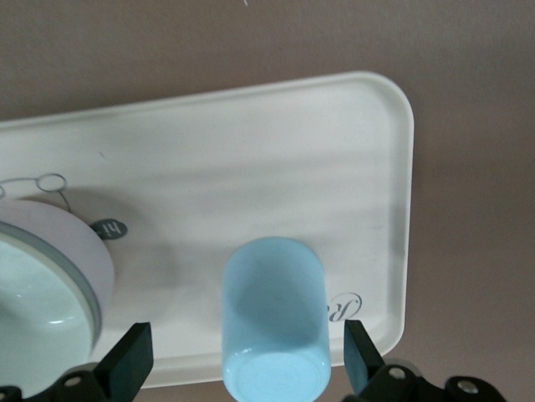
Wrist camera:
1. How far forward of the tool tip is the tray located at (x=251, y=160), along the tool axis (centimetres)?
Roughly 4.4 centimetres.
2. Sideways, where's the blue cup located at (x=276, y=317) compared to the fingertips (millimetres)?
That's 13 millimetres to the right.
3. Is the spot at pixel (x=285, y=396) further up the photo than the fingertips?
No.
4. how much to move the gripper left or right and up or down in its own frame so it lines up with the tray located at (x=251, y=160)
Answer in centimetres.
The gripper should go 0.1 centimetres to the left and 8.6 centimetres up.
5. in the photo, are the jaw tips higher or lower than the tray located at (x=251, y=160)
The jaw tips are lower in the photo.
